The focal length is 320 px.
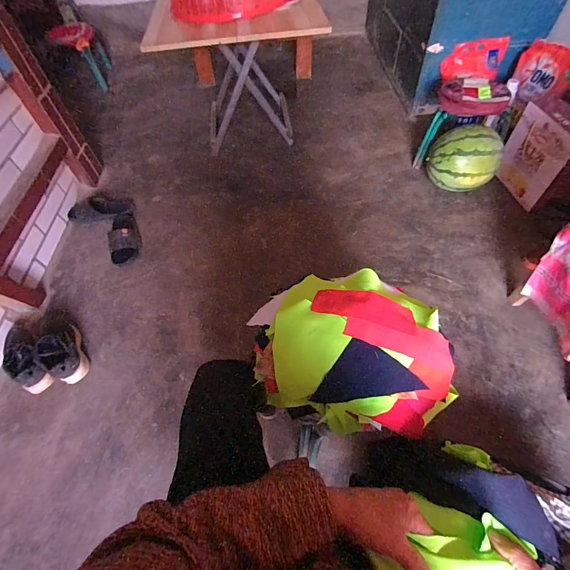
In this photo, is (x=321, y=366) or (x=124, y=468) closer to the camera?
(x=321, y=366)

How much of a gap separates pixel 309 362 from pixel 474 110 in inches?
54.10

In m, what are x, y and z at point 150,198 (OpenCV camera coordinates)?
(-0.597, -0.382, 1.426)

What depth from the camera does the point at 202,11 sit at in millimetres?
1165

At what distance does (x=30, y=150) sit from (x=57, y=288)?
1.708 feet

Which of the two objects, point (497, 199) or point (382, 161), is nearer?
point (497, 199)

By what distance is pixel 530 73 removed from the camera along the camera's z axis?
4.616 ft

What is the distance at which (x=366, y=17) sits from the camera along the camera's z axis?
2141 mm

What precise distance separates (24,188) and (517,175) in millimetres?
1836

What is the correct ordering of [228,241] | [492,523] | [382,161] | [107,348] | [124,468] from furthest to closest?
[382,161], [228,241], [107,348], [124,468], [492,523]

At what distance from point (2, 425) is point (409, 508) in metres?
1.120

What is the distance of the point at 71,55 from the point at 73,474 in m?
2.177

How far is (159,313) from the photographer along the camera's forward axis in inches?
44.72

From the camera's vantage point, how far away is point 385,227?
4.261 feet

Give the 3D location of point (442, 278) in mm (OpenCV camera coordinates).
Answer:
(565, -25, 1160)

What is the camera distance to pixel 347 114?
5.809ft

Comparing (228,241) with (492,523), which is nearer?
(492,523)

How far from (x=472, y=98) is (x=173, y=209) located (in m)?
1.305

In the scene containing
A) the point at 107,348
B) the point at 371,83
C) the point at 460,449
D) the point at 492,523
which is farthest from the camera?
the point at 371,83

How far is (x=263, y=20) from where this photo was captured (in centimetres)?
113.1

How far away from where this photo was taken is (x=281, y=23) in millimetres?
1159

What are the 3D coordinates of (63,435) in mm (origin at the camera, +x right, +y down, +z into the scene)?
(-627, 428, 915)

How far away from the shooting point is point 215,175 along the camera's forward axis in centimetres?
145.6
